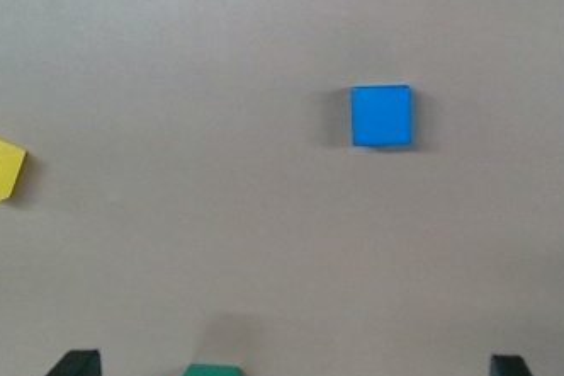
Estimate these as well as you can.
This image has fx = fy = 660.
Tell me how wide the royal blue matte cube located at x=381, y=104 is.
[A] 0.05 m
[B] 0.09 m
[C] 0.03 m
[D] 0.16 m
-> [A]
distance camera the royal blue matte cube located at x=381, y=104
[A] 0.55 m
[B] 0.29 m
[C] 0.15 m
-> [A]
